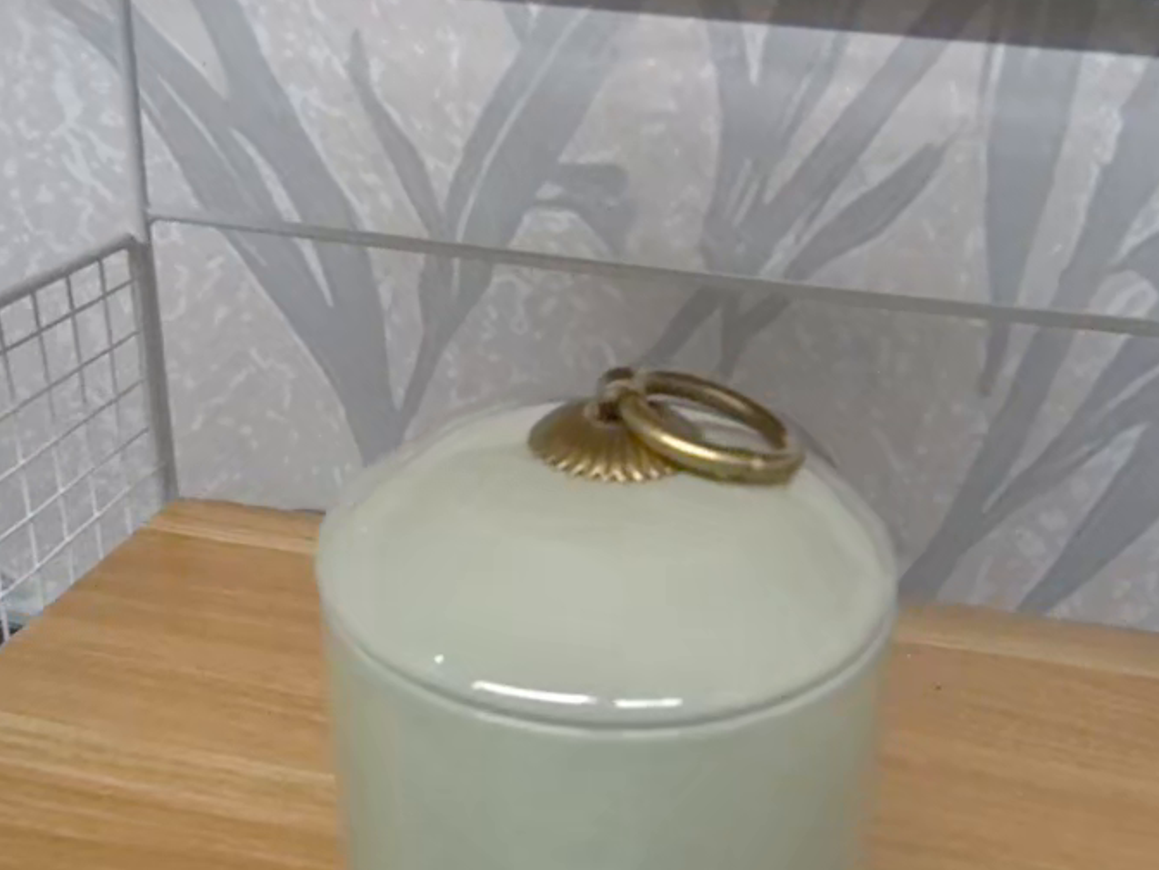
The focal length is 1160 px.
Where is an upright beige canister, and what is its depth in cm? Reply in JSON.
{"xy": [611, 806], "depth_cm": 12.9}
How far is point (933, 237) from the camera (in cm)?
53.1
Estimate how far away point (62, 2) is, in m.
0.57
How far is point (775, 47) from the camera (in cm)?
51.3
